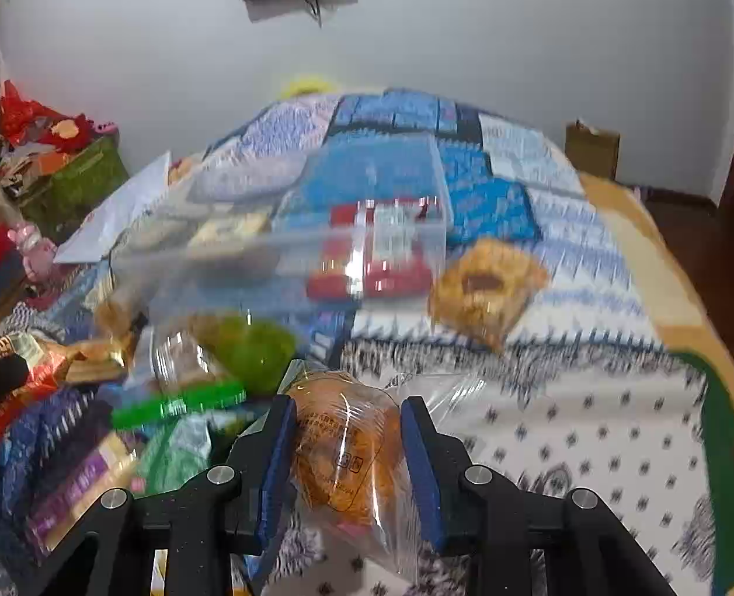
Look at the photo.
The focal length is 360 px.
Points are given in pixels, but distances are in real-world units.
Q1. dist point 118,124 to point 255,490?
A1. 191.9 centimetres

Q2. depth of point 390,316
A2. 24.4 centimetres

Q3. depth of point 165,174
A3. 83.2 centimetres

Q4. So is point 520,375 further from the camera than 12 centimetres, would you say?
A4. yes

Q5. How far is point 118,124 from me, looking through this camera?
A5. 129.8 centimetres

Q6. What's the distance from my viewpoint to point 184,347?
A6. 17.7 centimetres

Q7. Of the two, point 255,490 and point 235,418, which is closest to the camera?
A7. point 255,490

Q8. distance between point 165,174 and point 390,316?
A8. 88.4 centimetres

